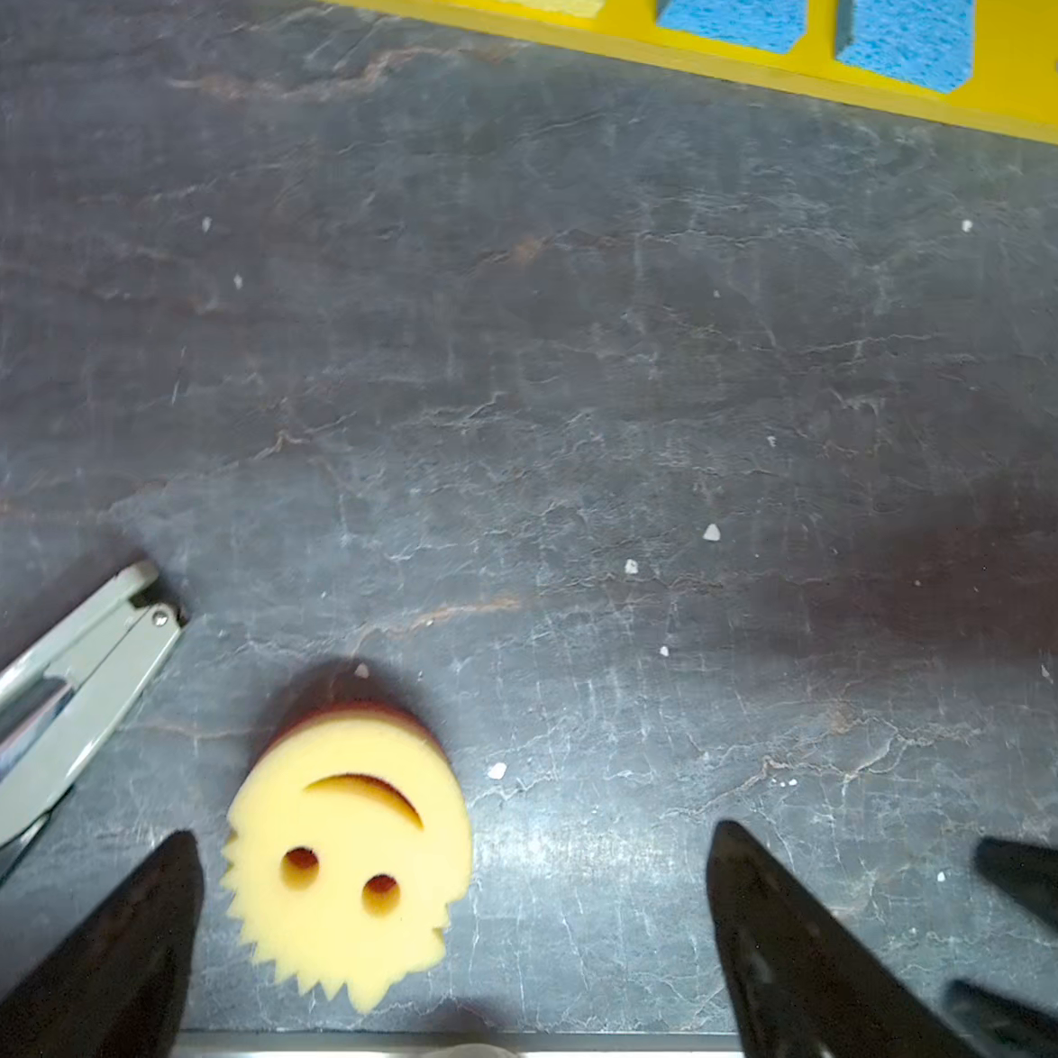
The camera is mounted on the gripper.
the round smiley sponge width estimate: 10 centimetres
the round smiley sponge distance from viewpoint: 24 centimetres
